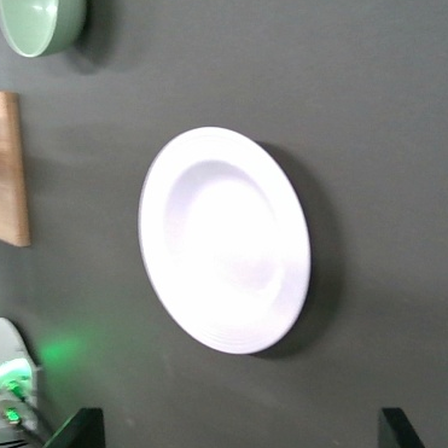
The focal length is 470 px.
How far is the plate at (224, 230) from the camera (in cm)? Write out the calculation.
Actual size ≈ 21.6 cm
Opposite edges: (188, 131), (260, 349)
Size in pixels = √((260 − 188)² + (349 − 131)²) = 230 px
Depth = focal length × actual size ÷ size in pixels = 470 × 21.6 ÷ 230 = 44.1 cm
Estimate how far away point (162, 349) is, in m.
0.591
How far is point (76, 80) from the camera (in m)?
0.591
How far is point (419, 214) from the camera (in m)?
0.356
